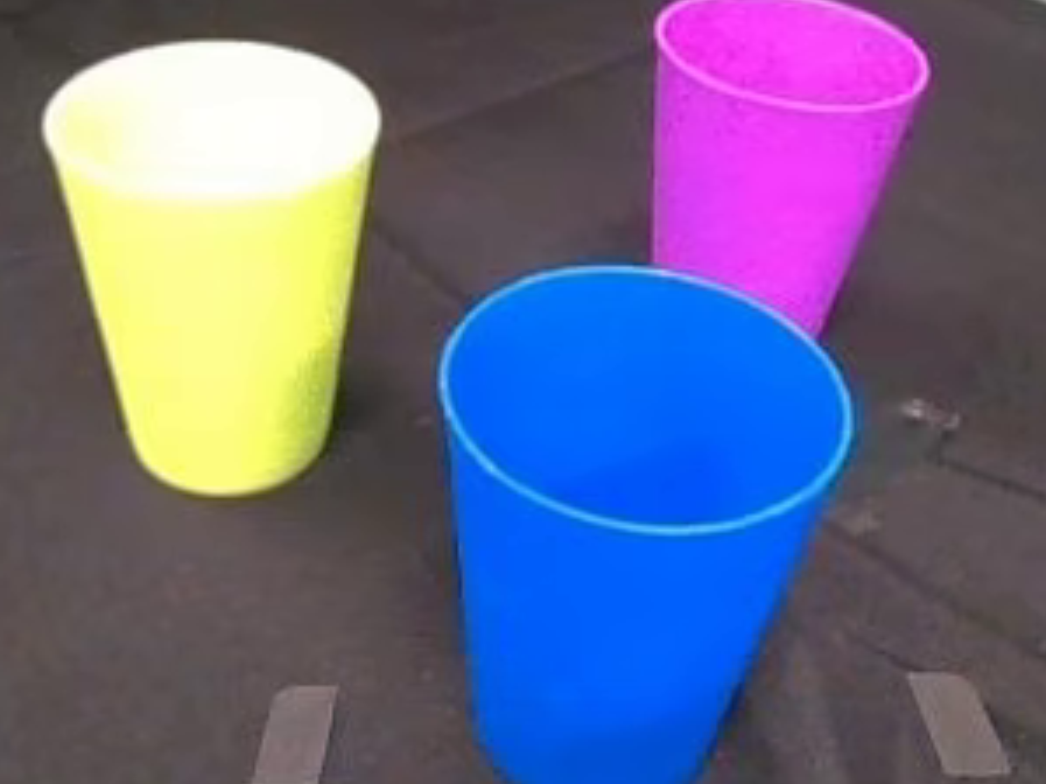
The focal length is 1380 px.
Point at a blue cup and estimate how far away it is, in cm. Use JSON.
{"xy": [648, 428], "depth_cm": 25.6}
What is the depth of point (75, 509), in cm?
29.2
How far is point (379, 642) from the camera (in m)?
0.271
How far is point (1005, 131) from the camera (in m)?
0.475
